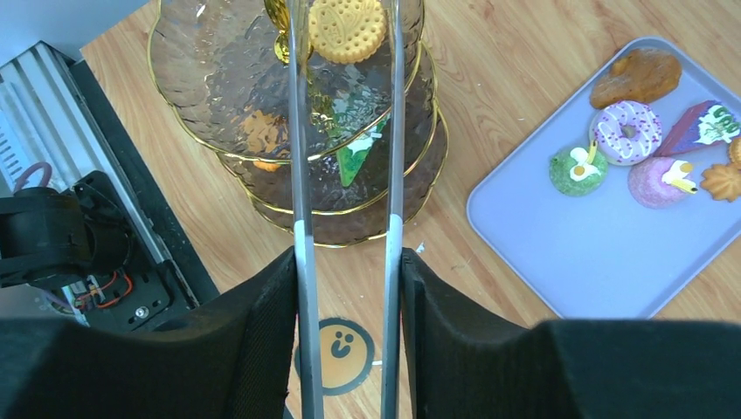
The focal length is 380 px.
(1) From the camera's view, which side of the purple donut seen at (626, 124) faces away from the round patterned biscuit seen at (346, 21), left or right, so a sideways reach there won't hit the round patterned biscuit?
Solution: right
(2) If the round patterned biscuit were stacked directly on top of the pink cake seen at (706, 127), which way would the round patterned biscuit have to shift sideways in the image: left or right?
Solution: right
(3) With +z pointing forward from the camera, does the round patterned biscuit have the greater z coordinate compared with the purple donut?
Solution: no
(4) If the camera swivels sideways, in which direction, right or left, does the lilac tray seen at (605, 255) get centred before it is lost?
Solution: right
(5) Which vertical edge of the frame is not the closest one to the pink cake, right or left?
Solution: left
